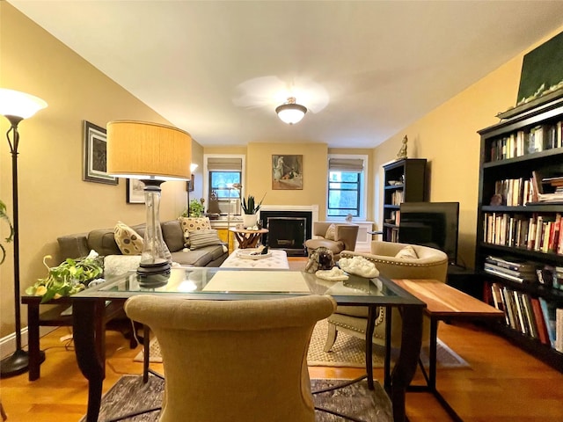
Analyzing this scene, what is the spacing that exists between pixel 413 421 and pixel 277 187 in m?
4.65

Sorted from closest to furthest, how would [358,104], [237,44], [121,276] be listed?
1. [121,276]
2. [237,44]
3. [358,104]

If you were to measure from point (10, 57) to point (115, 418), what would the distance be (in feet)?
8.00

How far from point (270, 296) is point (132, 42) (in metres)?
2.40

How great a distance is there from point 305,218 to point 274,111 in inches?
102

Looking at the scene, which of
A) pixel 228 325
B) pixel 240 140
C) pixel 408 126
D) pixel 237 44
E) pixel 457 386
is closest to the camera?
pixel 228 325

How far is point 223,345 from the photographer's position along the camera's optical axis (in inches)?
27.1

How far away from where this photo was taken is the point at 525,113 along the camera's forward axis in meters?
1.92

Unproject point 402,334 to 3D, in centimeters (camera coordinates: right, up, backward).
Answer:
(48, -49, -103)

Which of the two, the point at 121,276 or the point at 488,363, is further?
the point at 488,363

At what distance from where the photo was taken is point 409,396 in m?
1.53

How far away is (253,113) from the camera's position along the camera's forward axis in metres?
3.78

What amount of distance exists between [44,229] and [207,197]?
13.0ft

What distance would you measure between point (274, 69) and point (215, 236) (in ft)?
8.23

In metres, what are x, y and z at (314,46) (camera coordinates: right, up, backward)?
(0.28, 1.38, -2.15)

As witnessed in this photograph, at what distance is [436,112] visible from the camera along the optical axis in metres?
3.49

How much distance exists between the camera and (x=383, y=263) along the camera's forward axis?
5.50ft

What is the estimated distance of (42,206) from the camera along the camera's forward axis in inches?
81.9

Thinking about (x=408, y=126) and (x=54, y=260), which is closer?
(x=54, y=260)

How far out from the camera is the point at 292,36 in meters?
2.04

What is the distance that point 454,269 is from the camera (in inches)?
97.7

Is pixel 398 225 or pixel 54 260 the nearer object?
pixel 54 260

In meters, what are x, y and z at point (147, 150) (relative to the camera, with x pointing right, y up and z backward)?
(-0.63, 0.28, -1.21)
